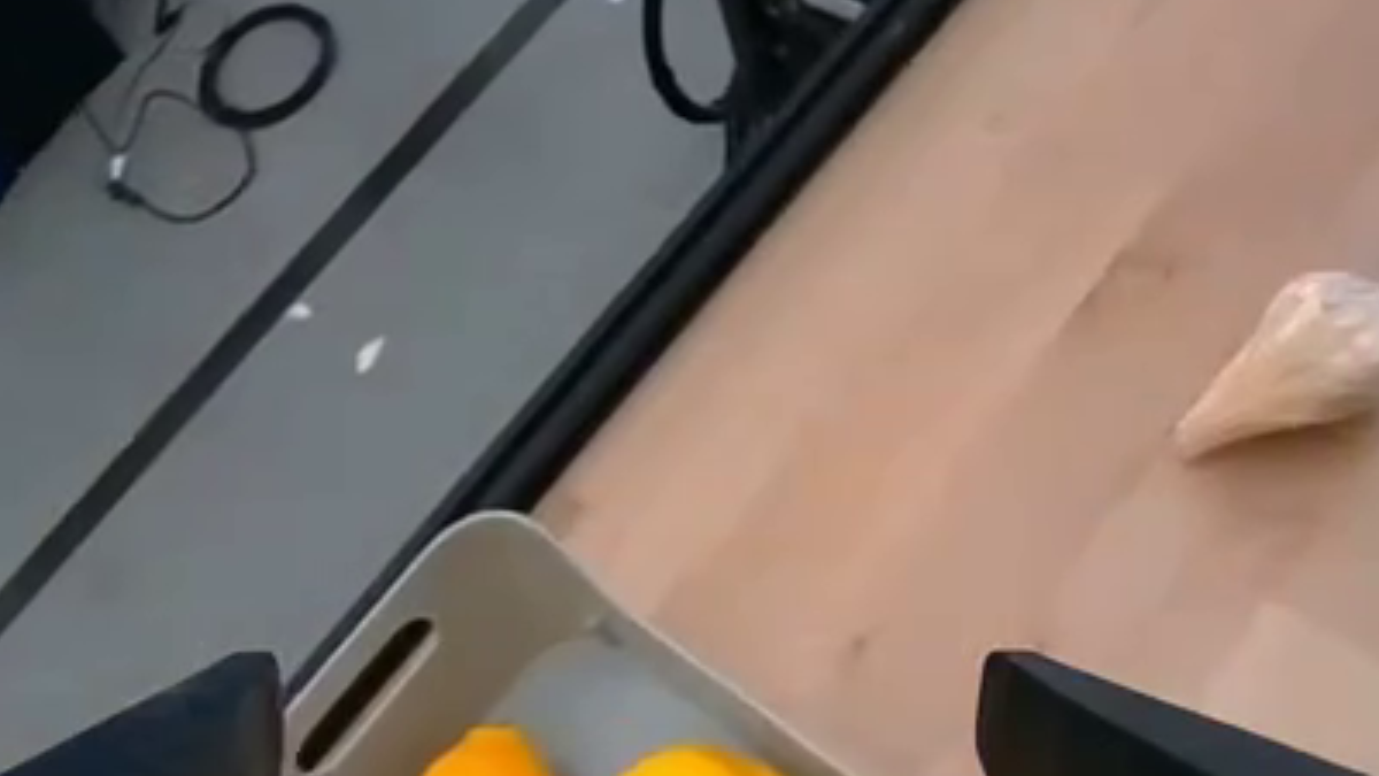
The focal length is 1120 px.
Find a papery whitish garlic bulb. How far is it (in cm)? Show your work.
Location: (1315, 367)
Endpoints: (1251, 339), (1352, 417)
Span in the image = √((1352 - 1251)² + (417 - 339)²) = 128 px
Actual span ≈ 3.3 cm
Depth = focal length × actual span / span in the image = 1120 × 3.3 / 128 = 28.9 cm
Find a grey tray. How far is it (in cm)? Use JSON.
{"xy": [539, 660], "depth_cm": 37.2}
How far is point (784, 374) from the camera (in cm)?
39.4
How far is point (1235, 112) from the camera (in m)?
0.374
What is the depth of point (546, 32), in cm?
176.0
